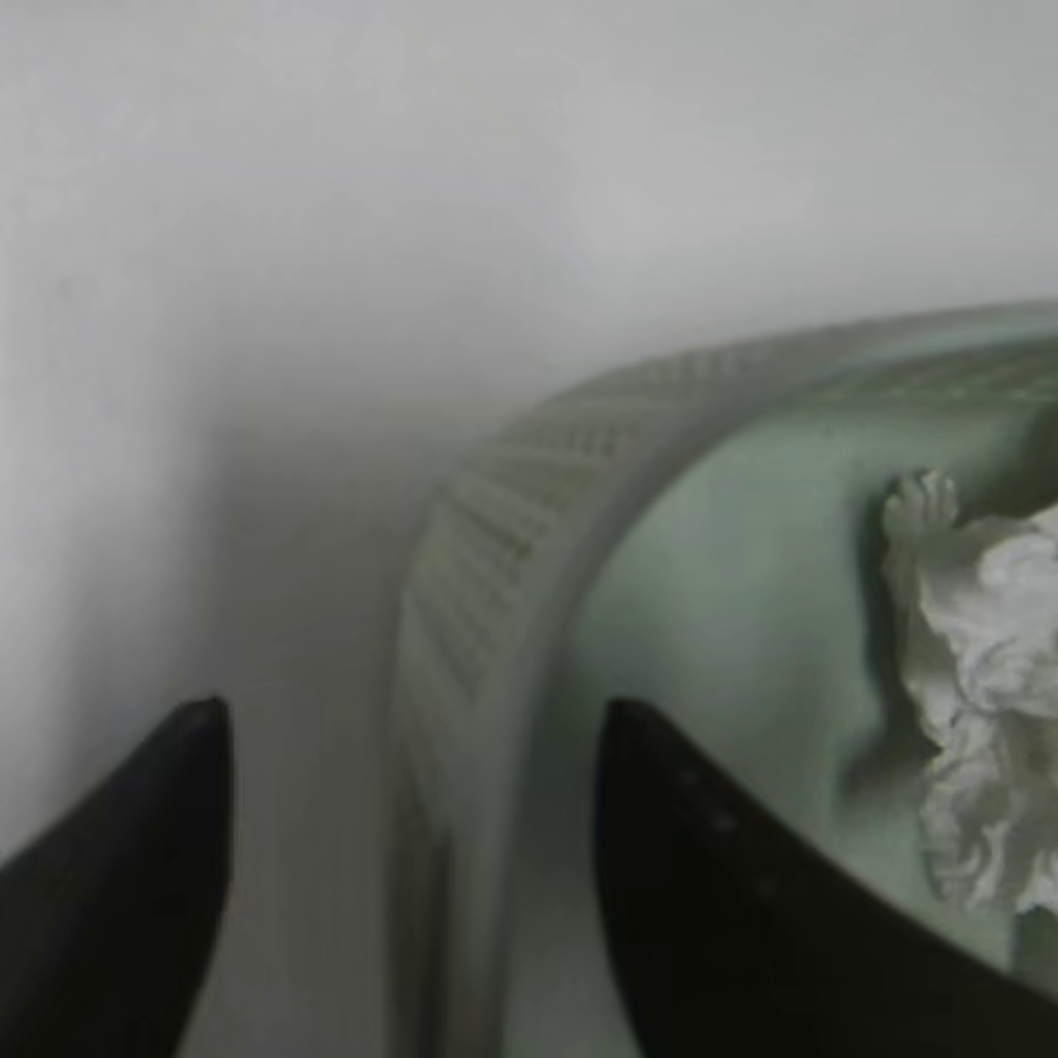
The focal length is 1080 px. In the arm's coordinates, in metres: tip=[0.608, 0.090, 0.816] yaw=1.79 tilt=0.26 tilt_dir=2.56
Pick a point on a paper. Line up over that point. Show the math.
Paper: pixel (1006, 686)
Spot straight below the gripper: (351, 646)
Error right in the image ≈ 0.093 m
Error up in the image ≈ -0.002 m
Image right, in the arm's axes = (cos(yaw), sin(yaw)) = (cos(1.79), sin(1.79)) = (-0.217, 0.976)
Image up, in the arm's axes = (-sin(yaw), cos(yaw)) = (-0.976, -0.217)
Move = error right · image right + error up · image up = 0.093 · (-0.217, 0.976) + (-0.002) · (-0.976, -0.217) = (-0.018, 0.091) m
Target = tip + move = (0.608, 0.090) + (-0.018, 0.091) = (0.590, 0.181) m
Distance to move = √((-0.018)² + 0.091²) = 0.093 m
Lined up before moving (within 0.02 m)? 0.093 ≥ 0.02, so no
